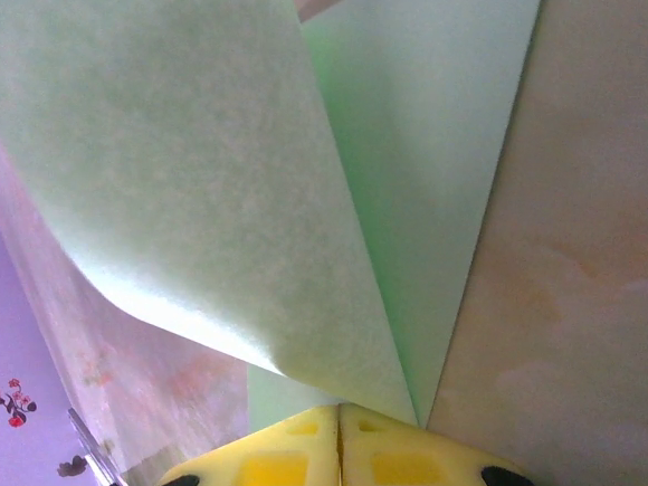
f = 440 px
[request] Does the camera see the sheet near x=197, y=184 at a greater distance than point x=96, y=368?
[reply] no
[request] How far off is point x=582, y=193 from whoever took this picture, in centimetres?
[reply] 4.6 cm from the camera.
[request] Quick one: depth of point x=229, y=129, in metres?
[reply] Depth: 0.066 m.
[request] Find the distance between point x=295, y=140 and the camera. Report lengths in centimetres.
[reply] 6.9 cm, roughly.
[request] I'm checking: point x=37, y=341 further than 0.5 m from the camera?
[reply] yes
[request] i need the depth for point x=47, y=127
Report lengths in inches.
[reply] 2.7 in, roughly.
